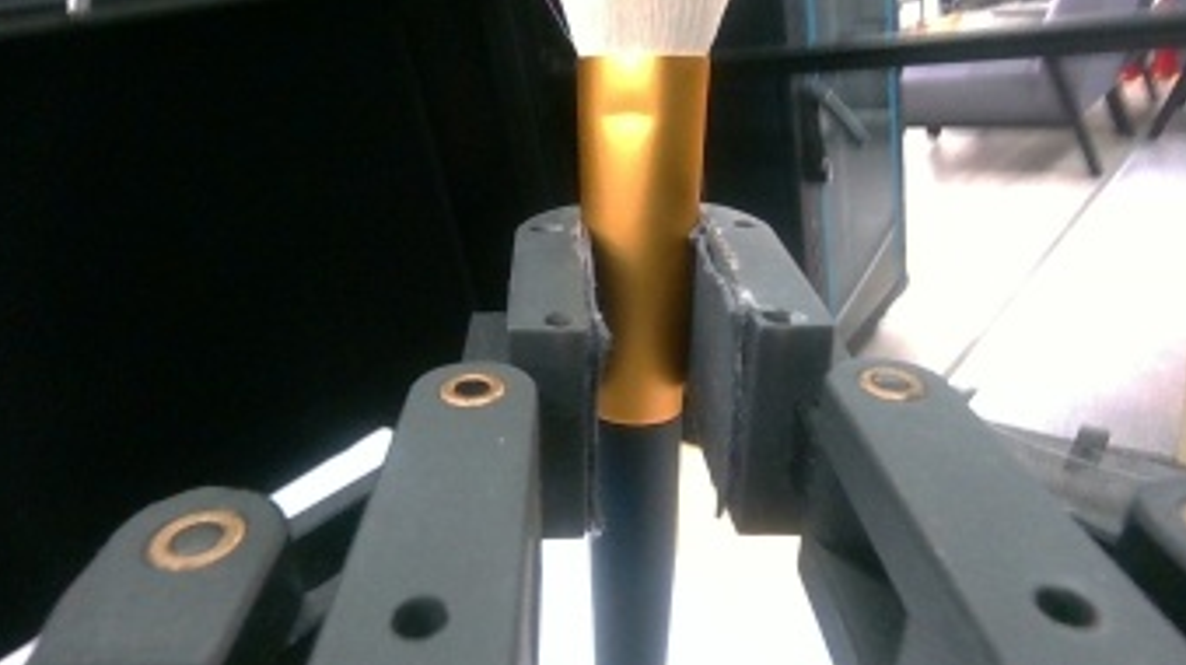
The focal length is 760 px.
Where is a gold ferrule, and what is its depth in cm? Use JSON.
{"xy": [641, 92], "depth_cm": 9.5}
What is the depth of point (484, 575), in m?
0.053
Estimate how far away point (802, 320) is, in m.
0.079
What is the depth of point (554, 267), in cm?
9.2
